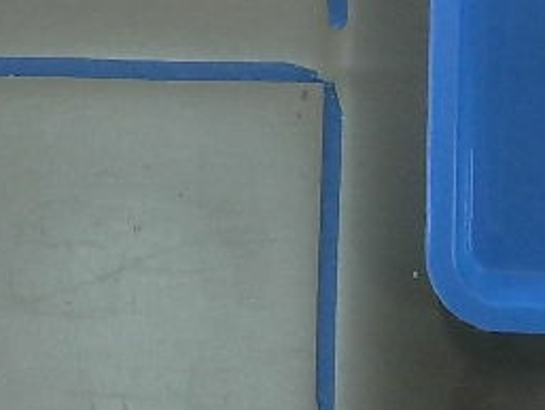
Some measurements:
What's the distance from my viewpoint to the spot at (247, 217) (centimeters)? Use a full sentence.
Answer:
Relative to the camera, the spot at (247, 217) sits at a depth of 51.4 centimeters.
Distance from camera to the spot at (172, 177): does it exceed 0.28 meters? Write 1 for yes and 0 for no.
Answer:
1
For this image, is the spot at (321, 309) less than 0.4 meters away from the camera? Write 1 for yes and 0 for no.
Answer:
0
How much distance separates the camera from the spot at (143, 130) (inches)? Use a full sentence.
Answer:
The spot at (143, 130) lies at roughly 20.2 inches from the camera.
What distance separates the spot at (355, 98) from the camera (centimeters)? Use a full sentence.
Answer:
The spot at (355, 98) has a depth from the camera of 50.2 centimeters.
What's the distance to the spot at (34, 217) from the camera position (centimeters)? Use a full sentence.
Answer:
The spot at (34, 217) has a depth from the camera of 52.2 centimeters.
